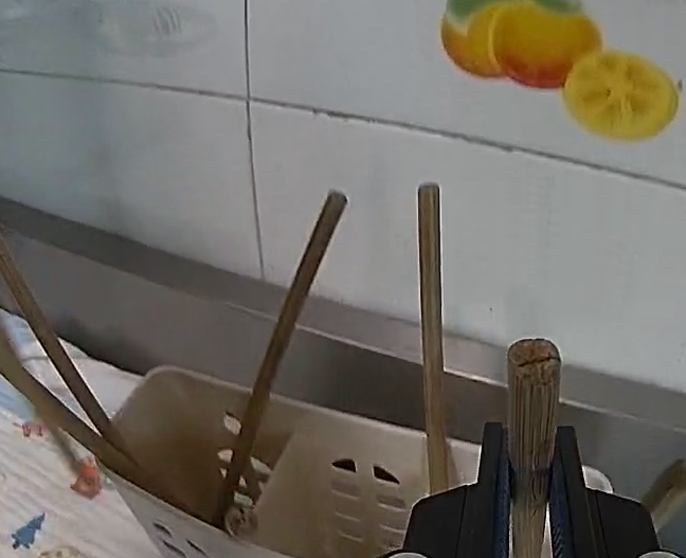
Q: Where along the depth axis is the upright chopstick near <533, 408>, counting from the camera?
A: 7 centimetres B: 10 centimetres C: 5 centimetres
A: B
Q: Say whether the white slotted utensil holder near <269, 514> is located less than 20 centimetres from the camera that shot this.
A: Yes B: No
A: B
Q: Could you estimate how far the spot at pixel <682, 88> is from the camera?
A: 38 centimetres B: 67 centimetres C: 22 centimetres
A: C
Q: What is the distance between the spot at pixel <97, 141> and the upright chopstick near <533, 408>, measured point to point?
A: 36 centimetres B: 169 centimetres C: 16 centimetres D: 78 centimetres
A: A
